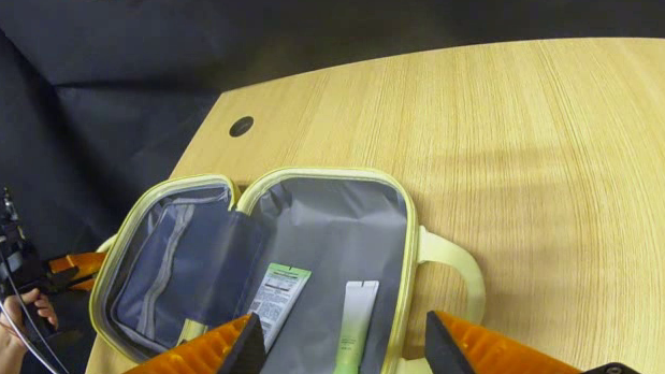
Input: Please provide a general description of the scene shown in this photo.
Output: An open case with yellow edging and a grey lining lies on a light wooden table, with two green and white tubes inside it. Orange gripper fingers are visible at the lower edge, and part of a person's hand appears at the left. The background beyond the table is dark.
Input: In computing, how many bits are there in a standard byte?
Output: Eight bits
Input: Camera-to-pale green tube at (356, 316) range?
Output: 0.31 meters
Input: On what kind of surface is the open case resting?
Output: A light wooden tabletop
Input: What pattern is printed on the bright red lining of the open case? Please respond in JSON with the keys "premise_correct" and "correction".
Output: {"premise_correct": false, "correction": "The lining of the case is not bright red; it is plain grey."}
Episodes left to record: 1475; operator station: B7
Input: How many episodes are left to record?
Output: 1475 episodes
